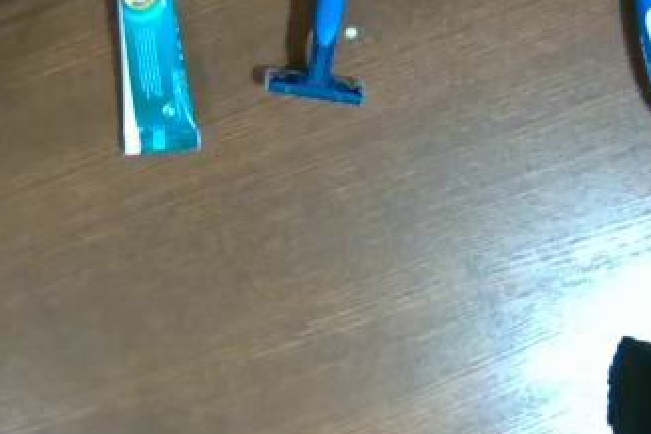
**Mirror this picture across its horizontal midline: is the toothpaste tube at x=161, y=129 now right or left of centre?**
Left.

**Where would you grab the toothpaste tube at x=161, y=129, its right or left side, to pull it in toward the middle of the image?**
Right.

